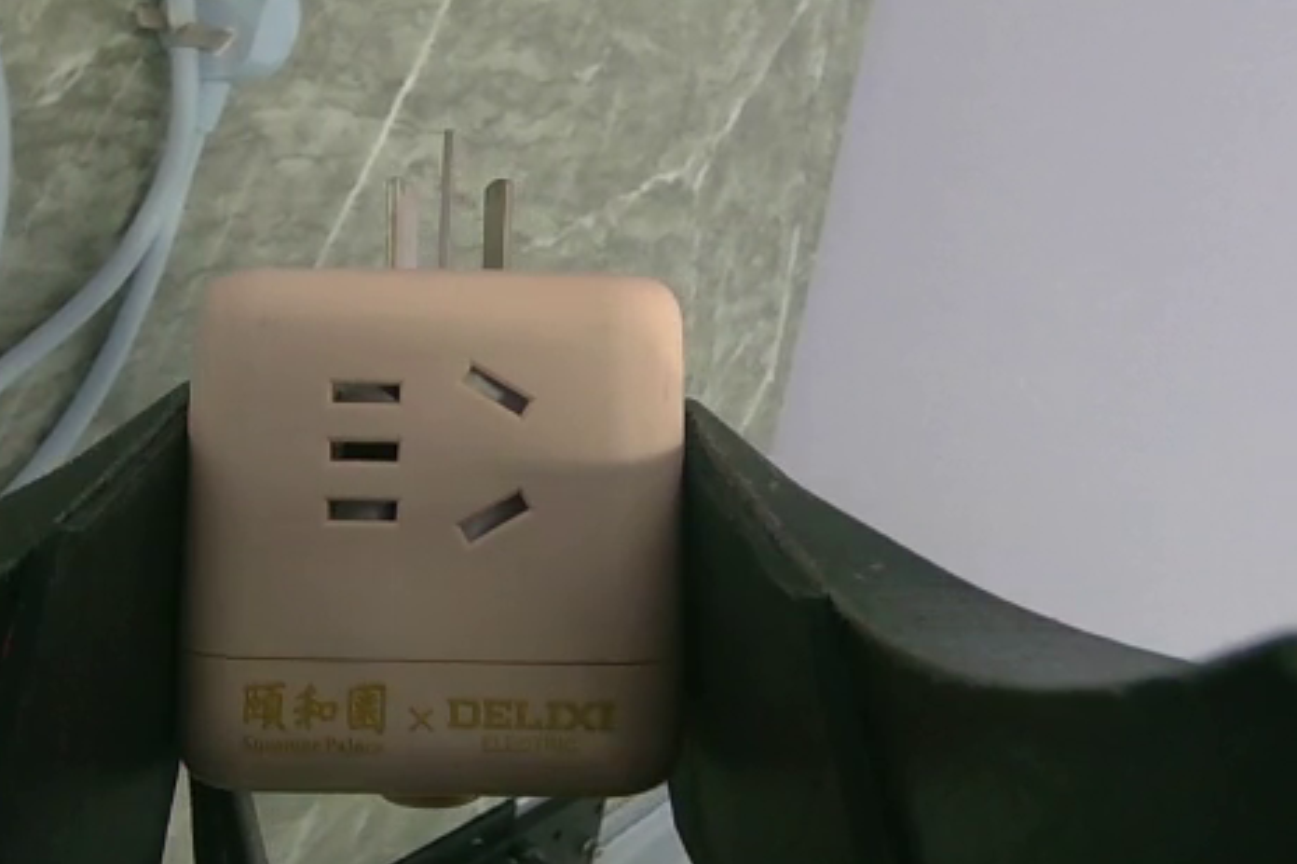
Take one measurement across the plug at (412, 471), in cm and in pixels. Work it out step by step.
Actual size ≈ 5.3 cm
Edges: (191, 468), (677, 476)
Apparent size = √((677 − 191)² + (476 − 468)²) = 486 px
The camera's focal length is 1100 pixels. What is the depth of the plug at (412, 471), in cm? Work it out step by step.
Distance from the camera = focal length × actual size ÷ apparent size = 1100 × 5.3 ÷ 486 = 12.0 cm
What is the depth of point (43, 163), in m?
0.28
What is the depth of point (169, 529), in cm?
11.2
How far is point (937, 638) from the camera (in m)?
0.07
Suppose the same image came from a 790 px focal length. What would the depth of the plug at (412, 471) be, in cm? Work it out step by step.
Distance from the camera = focal length × actual size ÷ apparent size = 790 × 5.3 ÷ 486 = 8.6 cm
